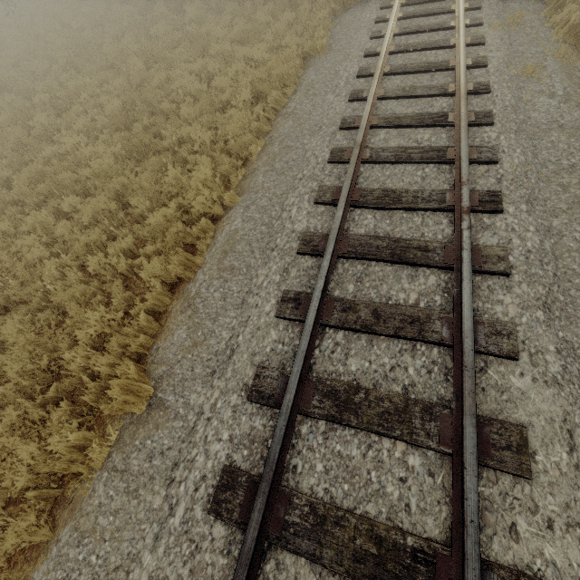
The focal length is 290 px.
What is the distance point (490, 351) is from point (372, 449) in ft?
4.91

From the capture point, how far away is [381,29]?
7.37m

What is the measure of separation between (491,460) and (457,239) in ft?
7.77

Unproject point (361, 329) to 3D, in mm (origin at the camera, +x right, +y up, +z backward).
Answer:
(784, -434, -3195)

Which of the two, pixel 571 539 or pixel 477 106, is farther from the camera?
pixel 477 106

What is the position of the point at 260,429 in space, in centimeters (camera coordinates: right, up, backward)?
(-29, -139, -289)

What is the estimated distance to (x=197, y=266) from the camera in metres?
4.78

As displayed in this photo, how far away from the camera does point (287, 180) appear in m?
5.16

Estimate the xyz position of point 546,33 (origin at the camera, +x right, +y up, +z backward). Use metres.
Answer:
(5.55, 5.57, -6.29)

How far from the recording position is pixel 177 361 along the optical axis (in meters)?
3.65

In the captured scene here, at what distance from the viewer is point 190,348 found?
12.2 ft

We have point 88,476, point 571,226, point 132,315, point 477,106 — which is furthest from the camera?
point 477,106

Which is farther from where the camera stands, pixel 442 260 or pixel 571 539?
pixel 442 260

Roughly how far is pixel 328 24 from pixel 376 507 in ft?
38.7

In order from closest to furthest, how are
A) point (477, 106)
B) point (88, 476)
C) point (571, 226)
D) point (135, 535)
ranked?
point (135, 535), point (88, 476), point (571, 226), point (477, 106)

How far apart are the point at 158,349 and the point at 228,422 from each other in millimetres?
1651

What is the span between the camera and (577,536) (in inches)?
83.5

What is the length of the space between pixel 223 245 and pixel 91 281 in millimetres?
2796

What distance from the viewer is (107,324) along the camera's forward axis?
16.0 feet

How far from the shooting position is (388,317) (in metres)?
3.21

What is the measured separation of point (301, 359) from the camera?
9.70 feet

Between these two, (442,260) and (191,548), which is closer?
(191,548)

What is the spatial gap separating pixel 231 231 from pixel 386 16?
7862 millimetres
